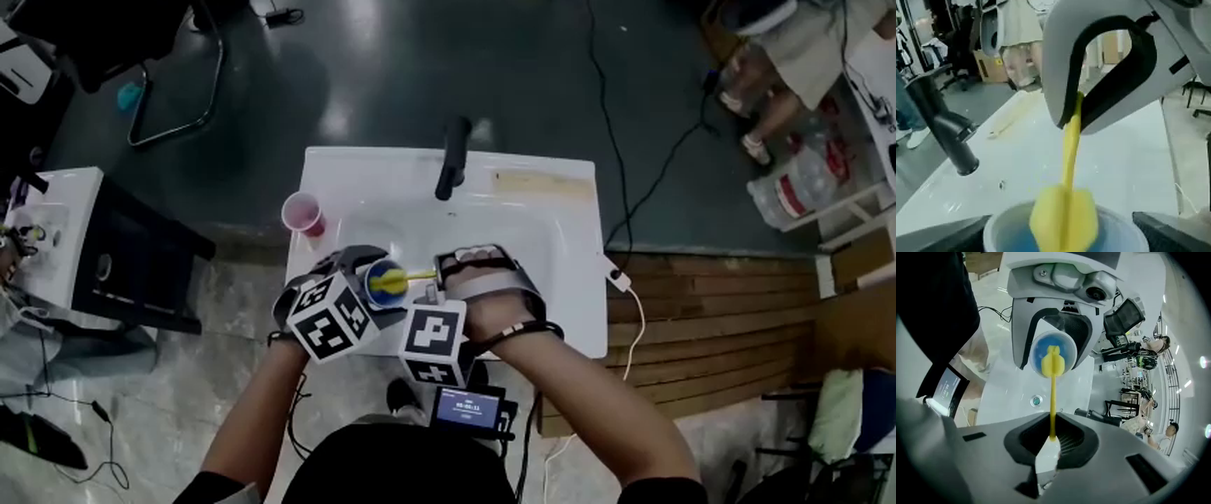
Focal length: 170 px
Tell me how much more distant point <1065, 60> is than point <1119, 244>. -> 1.2 inches
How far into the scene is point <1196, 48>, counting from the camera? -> 3.0 inches
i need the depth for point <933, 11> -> 114.3 inches
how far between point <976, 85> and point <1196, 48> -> 102.4 inches
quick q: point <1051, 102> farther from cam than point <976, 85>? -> no
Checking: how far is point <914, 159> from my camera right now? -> 47.7 inches
